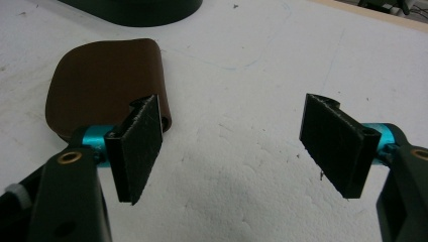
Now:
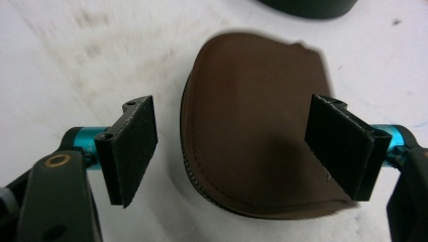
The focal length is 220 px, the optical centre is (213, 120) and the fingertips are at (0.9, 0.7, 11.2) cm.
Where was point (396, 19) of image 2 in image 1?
[234, 4]
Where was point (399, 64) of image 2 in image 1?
[236, 31]
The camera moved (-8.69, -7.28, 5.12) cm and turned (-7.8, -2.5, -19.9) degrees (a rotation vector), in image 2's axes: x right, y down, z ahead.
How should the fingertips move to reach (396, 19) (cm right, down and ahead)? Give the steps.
Same point in image 1: (234, 4)
Lens distortion: small
Corrected for the turn = (234, 4) rotated by (7.8, 2.5, 19.9) degrees = (293, -21)
Parallax in x = 293 - 396 = -103 px
Pixels from centre = 293 - 213 = 80 px
Depth = (focal length × move right - pixels from centre × move ahead) / parallax = (220 × (-8.69) - 80 × 5.12) / (-103) = (-1911.8 - 409.6) / (-103) = -2321.4 / (-103) = 22.5 cm
Right of the camera = (x - centre x) × depth / focal length = (396 - 213) × 22.5 / 220 = 18.7 cm
Down from the camera = (y - centre y) × depth / focal length = (19 - 120) × 22.5 / 220 = -10.3 cm
Offset = (right, down, depth) - fingertips = (18.7, -10.3, 22.5) - (0.9, 0.7, 11.2) = (17.8, -11.0, 11.3) cm
Between the fingers? no
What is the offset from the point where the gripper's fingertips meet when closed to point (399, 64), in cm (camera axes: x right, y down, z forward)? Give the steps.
Same point in image 1: (236, 31)
Lens distortion: small
Corrected for the turn = (236, 31) rotated by (7.8, 2.5, 19.9) degrees = (284, 10)
Parallax in x = 284 - 399 = -115 px
Pixels from centre = 284 - 213 = 71 px
Depth = (focal length × move right - pixels from centre × move ahead) / parallax = (220 × (-8.69) - 71 × 5.12) / (-115) = (-1911.8 - 363.52) / (-115) = -2275.32 / (-115) = 19.8 cm
Right of the camera ≈ 16.9 cm
Down from the camera ≈ -5.1 cm
Offset = (right, down, depth) - fingertips = (16.9, -5.1, 19.8) - (0.9, 0.7, 11.2) = (16.0, -5.8, 8.6) cm
Between the fingers? no
